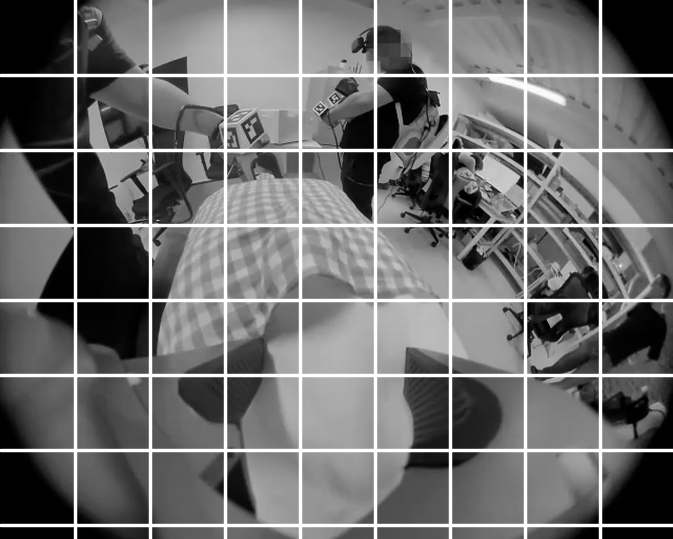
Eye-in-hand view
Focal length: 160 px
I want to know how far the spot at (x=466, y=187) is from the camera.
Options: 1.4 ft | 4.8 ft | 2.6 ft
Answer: 4.8 ft
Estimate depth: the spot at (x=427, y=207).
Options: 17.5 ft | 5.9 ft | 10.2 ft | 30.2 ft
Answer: 5.9 ft
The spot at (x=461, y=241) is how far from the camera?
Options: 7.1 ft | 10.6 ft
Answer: 7.1 ft
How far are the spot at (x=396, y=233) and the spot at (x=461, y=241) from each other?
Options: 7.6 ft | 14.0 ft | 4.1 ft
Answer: 4.1 ft
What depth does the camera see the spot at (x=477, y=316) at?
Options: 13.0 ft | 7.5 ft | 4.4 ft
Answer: 4.4 ft
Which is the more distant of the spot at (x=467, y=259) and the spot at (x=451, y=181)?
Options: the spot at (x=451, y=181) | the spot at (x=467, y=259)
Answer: the spot at (x=467, y=259)
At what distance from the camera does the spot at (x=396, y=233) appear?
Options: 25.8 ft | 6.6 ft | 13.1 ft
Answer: 6.6 ft
